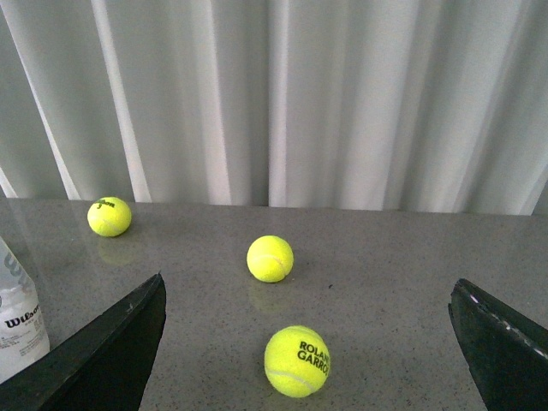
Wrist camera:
**Between the point at 496,362 and the point at 269,110, which is nearer the lens?**
The point at 496,362

**Between the point at 243,62 and the point at 336,159, which is nearer the lens?**
The point at 243,62

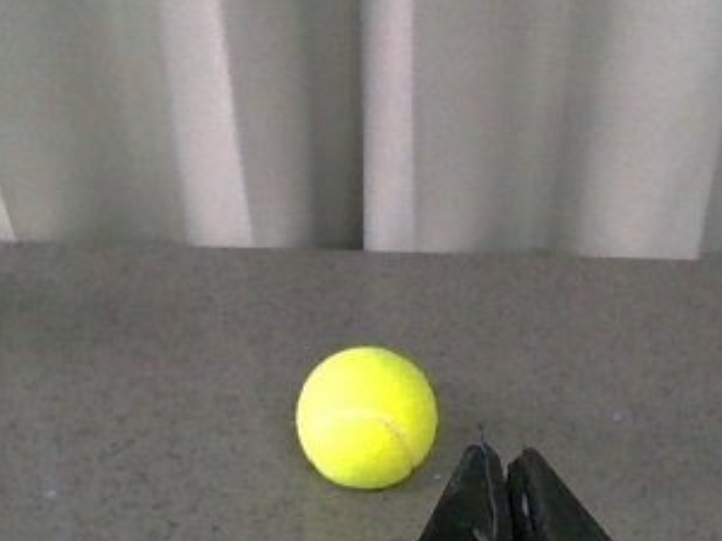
**Between the point at 571,472 and the point at 578,32, which is nearer the lens?**
The point at 571,472

**Between the point at 128,539 and the point at 472,395, which is nearer the lens?**
The point at 128,539

